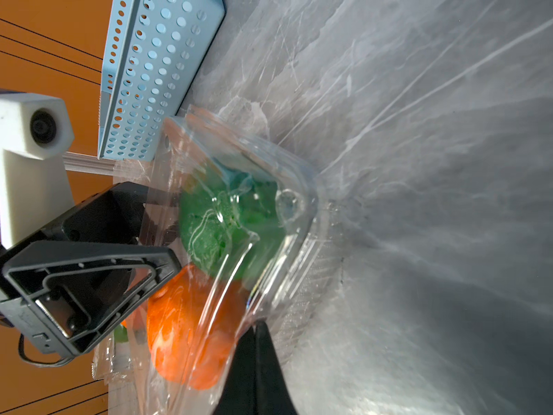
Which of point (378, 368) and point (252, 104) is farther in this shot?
point (252, 104)

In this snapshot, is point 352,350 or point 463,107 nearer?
point 463,107

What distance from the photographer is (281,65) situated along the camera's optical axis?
6.74 inches

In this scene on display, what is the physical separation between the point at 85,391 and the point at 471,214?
893 millimetres

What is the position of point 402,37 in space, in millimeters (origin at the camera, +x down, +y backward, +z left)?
(-74, -113, -58)

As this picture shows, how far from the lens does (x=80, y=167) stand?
0.722 m

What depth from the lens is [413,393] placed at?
102mm

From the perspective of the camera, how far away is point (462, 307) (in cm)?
9.3

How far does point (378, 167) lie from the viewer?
11.7 centimetres

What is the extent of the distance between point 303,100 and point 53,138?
0.168m

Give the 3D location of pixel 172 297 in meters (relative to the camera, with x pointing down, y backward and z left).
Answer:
(0.051, -0.137, 0.063)

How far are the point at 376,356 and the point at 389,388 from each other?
0.038 ft

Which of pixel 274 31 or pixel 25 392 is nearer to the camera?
pixel 274 31

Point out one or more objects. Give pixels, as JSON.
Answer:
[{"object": "orange", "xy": [188, 338]}]

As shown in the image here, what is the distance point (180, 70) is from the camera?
266 millimetres

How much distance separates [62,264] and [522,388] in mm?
195

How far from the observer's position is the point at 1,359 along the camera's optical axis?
487 mm

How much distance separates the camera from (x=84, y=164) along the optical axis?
2.384ft
